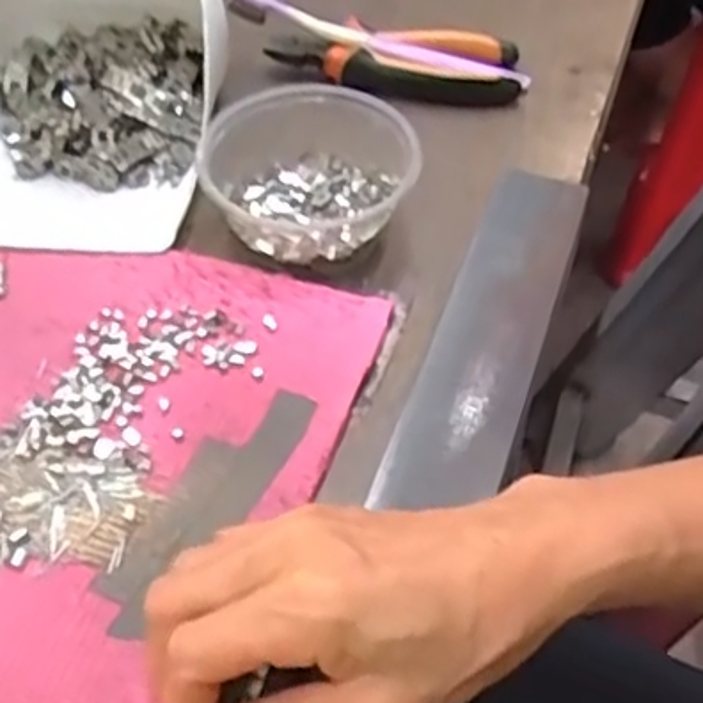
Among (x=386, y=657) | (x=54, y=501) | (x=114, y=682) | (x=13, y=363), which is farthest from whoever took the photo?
(x=13, y=363)

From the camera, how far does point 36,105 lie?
21.53 inches

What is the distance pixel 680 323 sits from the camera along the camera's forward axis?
99.6 cm

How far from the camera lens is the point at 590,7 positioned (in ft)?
2.202

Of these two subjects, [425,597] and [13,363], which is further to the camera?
[13,363]

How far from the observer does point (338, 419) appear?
43.2 centimetres

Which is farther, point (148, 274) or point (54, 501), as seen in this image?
point (148, 274)

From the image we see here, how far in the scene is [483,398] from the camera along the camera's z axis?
0.446 metres

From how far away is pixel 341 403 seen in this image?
0.438 metres

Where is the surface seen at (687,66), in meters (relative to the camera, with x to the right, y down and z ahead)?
(0.464, -0.393, 1.367)

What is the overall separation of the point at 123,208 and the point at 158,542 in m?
0.200

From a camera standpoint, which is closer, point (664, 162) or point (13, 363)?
point (13, 363)

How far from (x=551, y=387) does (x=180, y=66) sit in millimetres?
722

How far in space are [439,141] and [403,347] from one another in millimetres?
146

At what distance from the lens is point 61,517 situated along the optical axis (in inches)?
15.75

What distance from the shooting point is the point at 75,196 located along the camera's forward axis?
526 millimetres

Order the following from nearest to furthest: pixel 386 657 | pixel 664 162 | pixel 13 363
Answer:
pixel 386 657, pixel 13 363, pixel 664 162

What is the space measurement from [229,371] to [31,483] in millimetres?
96

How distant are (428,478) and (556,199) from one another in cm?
18.4

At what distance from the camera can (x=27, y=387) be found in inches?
17.35

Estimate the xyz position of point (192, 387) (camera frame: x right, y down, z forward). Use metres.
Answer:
(-0.070, 0.016, 0.441)

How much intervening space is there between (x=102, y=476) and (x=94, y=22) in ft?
1.005

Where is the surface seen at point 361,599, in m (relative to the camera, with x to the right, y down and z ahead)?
(0.003, 0.070, 0.291)
